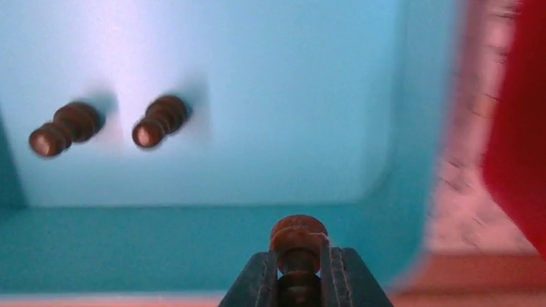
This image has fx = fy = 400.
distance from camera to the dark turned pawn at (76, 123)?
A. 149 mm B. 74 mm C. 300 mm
A.

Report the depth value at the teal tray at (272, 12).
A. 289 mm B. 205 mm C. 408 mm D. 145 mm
D.

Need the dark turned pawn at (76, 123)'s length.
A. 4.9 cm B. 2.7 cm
B.

